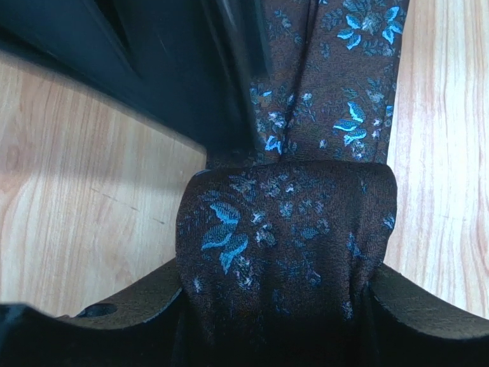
Moving straight from the camera at a steady speed, which of the unrolled strip at x=346, y=45 or the coil at x=283, y=256 would be reached later? the unrolled strip
Which side of the unrolled strip at x=346, y=45 do I nudge, right or left, so it ends up closer to the middle of the image? right
If the screen darkens row by row starting at the bottom, which of the unrolled strip at x=346, y=45 or the coil at x=283, y=256 goes dark first? the coil
Making a collage where they overlap and the real depth order is kept, which of the unrolled strip at x=346, y=45 or the coil at x=283, y=256 goes behind? the unrolled strip
To spot the unrolled strip at x=346, y=45 near the end of an edge-to-edge sweep of the photo, should the sweep begin at the left or right edge? left
